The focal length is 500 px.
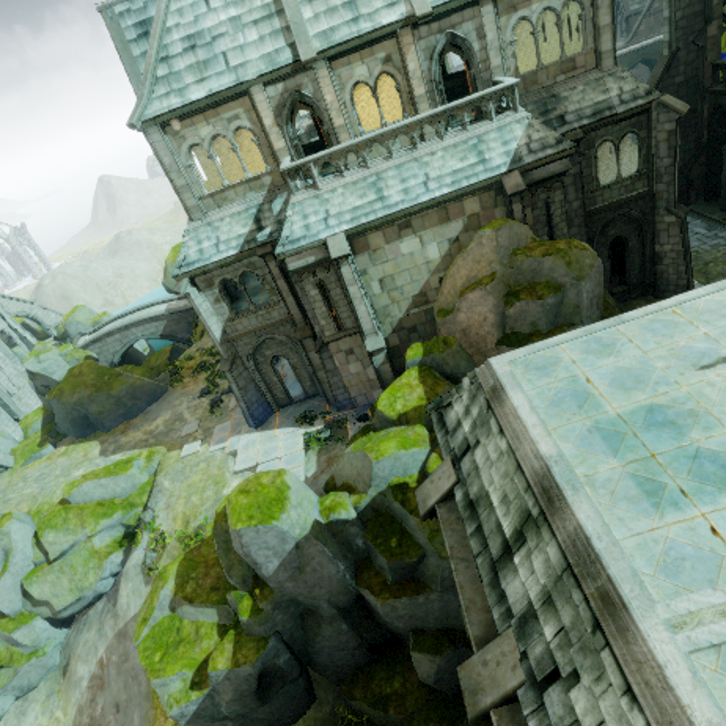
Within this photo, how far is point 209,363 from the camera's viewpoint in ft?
113

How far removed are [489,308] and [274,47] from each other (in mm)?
12861

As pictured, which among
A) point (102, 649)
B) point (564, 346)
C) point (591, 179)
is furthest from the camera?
point (102, 649)

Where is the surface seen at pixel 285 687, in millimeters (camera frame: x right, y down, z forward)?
(-2435, 10285, 15593)

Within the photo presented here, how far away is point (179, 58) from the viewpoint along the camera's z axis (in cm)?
2031

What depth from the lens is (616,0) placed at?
2353 inches

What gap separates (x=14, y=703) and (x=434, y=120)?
111 ft

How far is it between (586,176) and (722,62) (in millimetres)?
13228

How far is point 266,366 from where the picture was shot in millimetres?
25404

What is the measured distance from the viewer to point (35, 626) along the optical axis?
2495cm

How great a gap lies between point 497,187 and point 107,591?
84.4 ft

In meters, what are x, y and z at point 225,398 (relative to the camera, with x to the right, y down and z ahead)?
(-8.07, 2.15, 30.13)

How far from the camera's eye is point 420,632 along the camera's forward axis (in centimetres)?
1396

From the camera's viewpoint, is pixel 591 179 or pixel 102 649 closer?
pixel 591 179

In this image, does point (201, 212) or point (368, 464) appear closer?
point (368, 464)

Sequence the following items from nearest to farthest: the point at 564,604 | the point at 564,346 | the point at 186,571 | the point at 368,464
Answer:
the point at 564,604 < the point at 564,346 < the point at 368,464 < the point at 186,571

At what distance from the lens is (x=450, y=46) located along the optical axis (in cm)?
1982

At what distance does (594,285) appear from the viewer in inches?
699

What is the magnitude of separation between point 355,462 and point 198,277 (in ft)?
38.9

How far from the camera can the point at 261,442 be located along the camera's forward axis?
24851mm

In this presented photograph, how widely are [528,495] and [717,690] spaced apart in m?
3.04

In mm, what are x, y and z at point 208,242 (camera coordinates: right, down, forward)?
(-6539, -5074, 22037)

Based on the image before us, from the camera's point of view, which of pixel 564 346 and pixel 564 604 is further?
pixel 564 346
